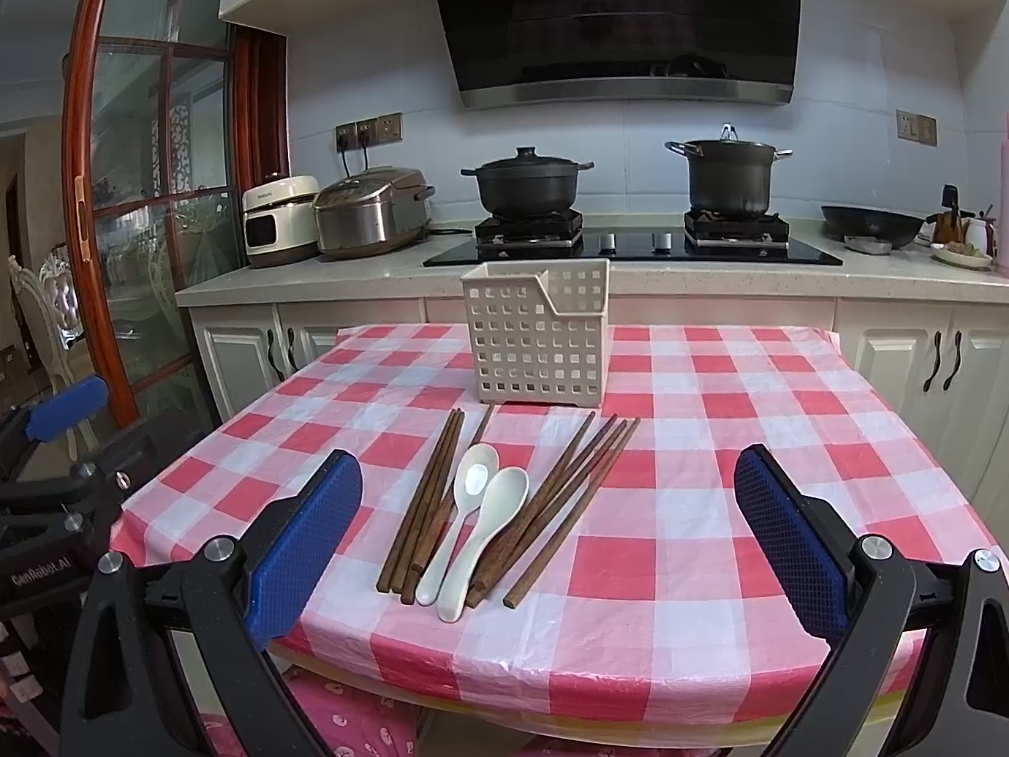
I'm about to grab the beige perforated utensil basket. How wide is it?
Answer:
14.5 centimeters
Work out which of the beige perforated utensil basket and the white spoon seen at (507, 489) is closer to the camera.
Answer:
the white spoon
Could you tell me how far apart the white spoon seen at (507, 489) and the beige perforated utensil basket seen at (539, 314) really are?
Answer:
18.5 centimeters
